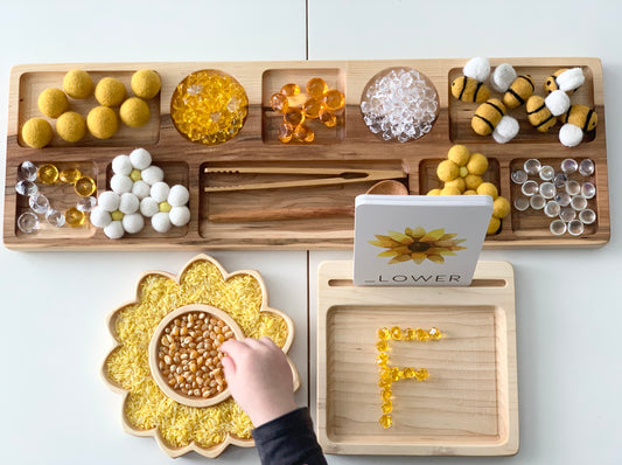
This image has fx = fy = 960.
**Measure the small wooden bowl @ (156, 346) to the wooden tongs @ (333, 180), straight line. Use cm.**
22.0 cm or so.

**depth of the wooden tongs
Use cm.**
88.8 cm from the camera.

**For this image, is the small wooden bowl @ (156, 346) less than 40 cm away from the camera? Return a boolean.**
False

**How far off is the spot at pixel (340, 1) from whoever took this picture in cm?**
Its depth is about 92.9 cm.

